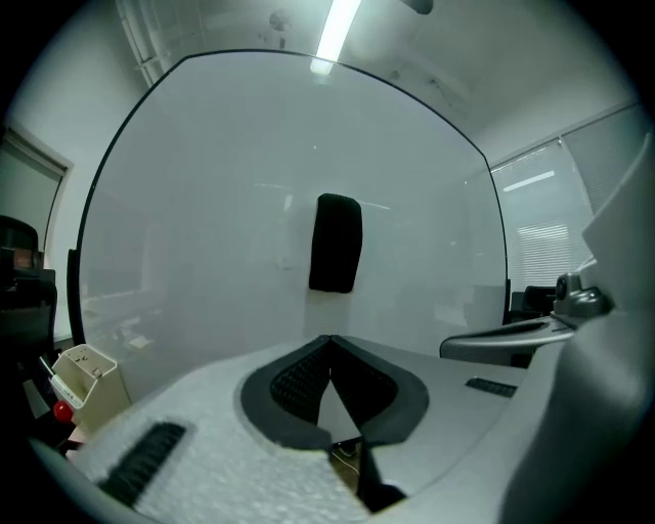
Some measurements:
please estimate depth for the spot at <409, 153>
26 cm
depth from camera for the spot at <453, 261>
26 cm
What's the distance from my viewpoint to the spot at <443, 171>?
29 cm
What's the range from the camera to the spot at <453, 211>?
28 cm
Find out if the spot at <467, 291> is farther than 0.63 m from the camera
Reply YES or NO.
NO
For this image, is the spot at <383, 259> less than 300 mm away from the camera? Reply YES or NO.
YES
